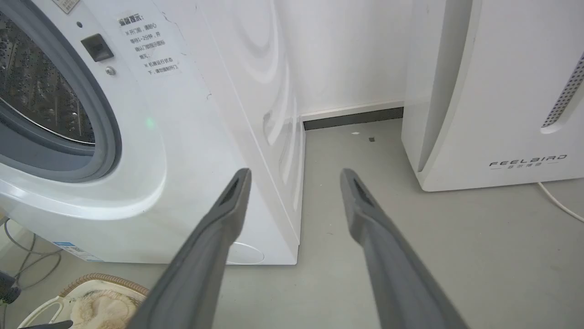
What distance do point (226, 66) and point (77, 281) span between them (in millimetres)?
506

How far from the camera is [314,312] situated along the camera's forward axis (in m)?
0.423

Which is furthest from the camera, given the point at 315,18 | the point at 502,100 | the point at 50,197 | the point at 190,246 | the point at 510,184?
the point at 315,18

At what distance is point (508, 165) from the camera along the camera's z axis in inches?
17.30

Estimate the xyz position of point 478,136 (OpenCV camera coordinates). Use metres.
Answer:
(0.341, -0.047, 0.395)

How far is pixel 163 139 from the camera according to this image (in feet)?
0.829

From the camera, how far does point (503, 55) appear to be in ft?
0.967

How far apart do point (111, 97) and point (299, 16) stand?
52.8 centimetres

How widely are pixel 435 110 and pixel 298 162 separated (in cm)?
33.9

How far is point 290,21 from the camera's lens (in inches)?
23.95

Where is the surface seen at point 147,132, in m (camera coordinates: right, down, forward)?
(-0.176, -0.037, 0.273)

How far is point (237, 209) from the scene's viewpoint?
8.4 centimetres

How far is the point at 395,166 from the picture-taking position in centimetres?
63.0

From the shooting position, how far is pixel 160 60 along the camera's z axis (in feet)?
0.621

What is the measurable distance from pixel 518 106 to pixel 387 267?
0.454m

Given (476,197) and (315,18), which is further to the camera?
(315,18)

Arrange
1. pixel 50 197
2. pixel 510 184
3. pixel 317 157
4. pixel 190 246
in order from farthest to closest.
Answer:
1. pixel 317 157
2. pixel 510 184
3. pixel 50 197
4. pixel 190 246

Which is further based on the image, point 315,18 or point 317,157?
point 317,157

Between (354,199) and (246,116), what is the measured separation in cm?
22.5

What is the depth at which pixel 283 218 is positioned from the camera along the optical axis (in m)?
0.402

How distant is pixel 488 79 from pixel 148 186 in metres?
0.541

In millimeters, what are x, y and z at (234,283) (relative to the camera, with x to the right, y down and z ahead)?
(-126, 272, 501)

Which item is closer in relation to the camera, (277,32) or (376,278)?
(376,278)
